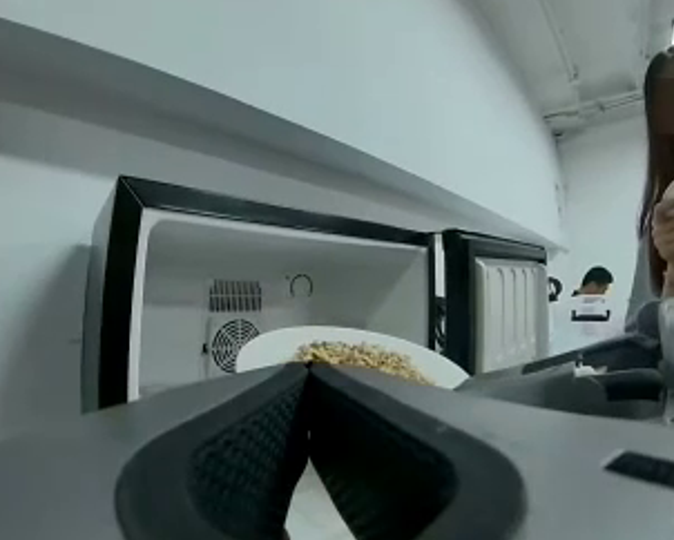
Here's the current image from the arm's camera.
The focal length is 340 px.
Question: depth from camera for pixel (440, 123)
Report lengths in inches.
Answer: Estimated at 44.5 inches.

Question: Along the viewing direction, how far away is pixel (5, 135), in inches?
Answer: Somewhere near 13.8 inches.

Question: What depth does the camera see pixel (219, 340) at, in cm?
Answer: 47.6 centimetres.

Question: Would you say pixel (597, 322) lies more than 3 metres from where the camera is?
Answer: no

